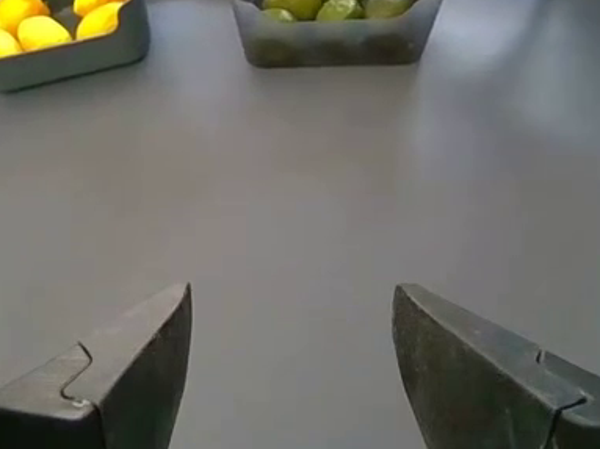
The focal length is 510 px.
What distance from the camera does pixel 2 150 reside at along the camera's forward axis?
1.492 feet

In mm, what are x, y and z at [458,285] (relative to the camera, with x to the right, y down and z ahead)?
(114, 44, 381)

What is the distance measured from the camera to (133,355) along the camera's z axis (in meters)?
0.069

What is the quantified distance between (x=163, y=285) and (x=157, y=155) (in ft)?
0.428

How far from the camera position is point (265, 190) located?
428 millimetres

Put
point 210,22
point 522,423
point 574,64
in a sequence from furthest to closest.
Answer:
point 210,22 > point 574,64 > point 522,423

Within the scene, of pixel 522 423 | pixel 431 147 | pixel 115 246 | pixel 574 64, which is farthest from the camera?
pixel 574 64

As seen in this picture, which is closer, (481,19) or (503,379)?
(503,379)

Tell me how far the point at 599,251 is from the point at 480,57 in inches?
8.55

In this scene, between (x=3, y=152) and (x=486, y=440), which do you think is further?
(x=3, y=152)

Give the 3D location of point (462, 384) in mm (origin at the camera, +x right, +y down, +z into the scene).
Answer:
(25, 24, 80)

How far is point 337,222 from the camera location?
1.346 ft

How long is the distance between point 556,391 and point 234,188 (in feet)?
1.239

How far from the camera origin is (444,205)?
1.369 feet

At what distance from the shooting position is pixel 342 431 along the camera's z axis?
330 millimetres

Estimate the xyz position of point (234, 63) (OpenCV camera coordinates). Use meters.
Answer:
(-0.068, -0.164, 0.509)

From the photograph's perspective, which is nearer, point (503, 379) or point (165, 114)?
point (503, 379)

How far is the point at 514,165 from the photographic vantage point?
0.438m

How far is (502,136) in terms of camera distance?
0.453m

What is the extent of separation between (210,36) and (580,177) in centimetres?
37.3

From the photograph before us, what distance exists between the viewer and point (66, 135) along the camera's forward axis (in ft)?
1.522

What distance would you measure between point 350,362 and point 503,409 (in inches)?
11.45

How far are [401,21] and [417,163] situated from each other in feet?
0.428
